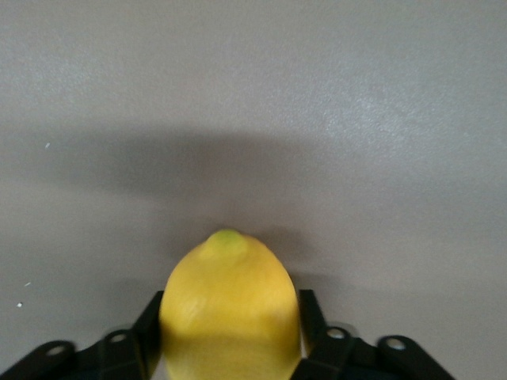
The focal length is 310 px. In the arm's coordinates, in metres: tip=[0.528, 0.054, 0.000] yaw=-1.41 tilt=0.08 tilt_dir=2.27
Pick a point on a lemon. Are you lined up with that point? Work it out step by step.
Lemon: at (230, 305)
Going straight down, the gripper lands at: (235, 302)
Gap right in the picture ≈ 0.005 m
Gap up in the picture ≈ 0.024 m
Picture right, in the arm's axes = (cos(yaw), sin(yaw)) = (cos(-1.41), sin(-1.41)) = (0.160, -0.987)
Picture up, in the arm's axes = (-sin(yaw), cos(yaw)) = (0.987, 0.160)
Move = gap right · picture right + gap up · picture up = 0.005 · (0.160, -0.987) + 0.024 · (0.987, 0.160) = (0.024, -0.001) m
New position = tip + move = (0.528, 0.054) + (0.024, -0.001) = (0.552, 0.053) m
Length of the move = √(0.024² + (-0.001)²) = 0.024 m
Lined up (within 0.02 m)? 0.024 ≥ 0.02, so no
